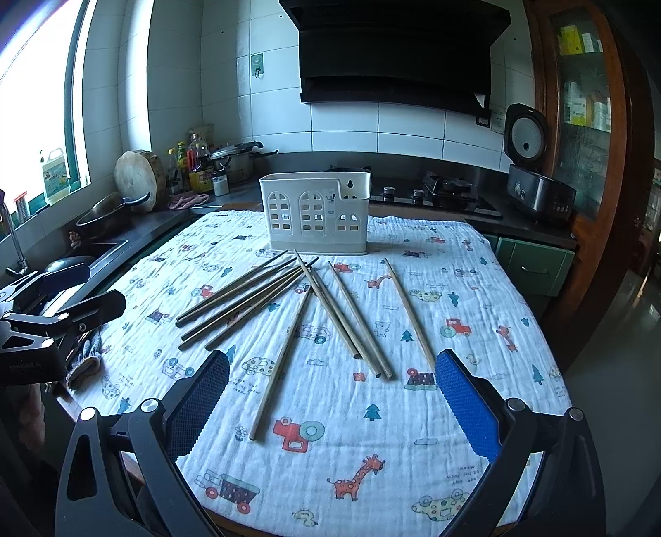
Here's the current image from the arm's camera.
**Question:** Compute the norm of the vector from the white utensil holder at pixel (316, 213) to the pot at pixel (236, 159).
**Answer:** 88.7 centimeters

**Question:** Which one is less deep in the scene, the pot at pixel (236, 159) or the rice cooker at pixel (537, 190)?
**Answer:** The rice cooker

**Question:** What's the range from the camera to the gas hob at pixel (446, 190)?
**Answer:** 88.4 centimeters

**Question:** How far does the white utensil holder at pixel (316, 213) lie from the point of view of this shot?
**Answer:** 43.1 centimeters

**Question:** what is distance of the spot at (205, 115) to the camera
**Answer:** 111.4 centimeters

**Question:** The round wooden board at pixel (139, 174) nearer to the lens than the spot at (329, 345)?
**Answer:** No

